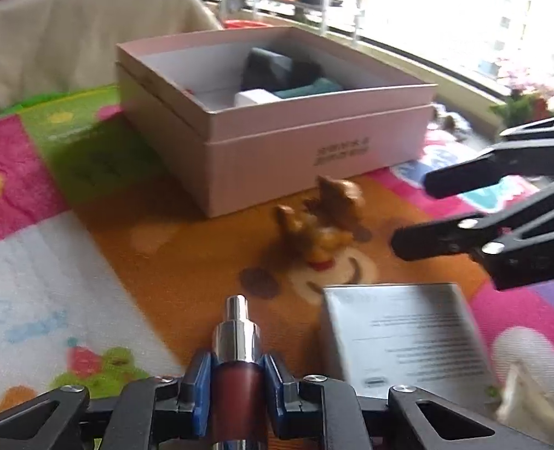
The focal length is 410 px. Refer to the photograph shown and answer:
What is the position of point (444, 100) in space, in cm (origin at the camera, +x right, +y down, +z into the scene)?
(86.9, -65.0, 192.6)

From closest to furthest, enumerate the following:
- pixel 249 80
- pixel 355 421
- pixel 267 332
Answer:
pixel 355 421 < pixel 267 332 < pixel 249 80

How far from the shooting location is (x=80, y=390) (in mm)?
81

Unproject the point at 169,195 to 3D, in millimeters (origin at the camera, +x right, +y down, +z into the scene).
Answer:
(-69, -20, 259)

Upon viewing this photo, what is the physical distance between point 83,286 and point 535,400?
0.782 ft

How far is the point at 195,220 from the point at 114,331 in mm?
88

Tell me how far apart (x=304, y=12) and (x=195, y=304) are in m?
2.477

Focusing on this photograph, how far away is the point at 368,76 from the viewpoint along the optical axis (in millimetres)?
350

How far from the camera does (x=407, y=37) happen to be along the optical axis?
7.300ft

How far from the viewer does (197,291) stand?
19.8 cm

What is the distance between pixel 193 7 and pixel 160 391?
488 millimetres

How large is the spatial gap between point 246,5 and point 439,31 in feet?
4.483

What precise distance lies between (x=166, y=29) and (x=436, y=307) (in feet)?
1.458

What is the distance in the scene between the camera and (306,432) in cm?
9.1

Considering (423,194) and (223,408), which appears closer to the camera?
(223,408)

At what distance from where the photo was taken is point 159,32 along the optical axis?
44.8 centimetres

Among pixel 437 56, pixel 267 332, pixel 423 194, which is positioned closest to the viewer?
pixel 267 332

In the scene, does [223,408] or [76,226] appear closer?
[223,408]

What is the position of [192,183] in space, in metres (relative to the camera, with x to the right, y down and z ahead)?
(-0.051, -0.026, 0.247)

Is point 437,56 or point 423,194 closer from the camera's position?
point 423,194

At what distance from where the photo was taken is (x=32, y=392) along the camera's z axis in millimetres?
140

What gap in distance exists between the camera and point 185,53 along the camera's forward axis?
0.363m

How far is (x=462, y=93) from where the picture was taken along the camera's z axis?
1834mm
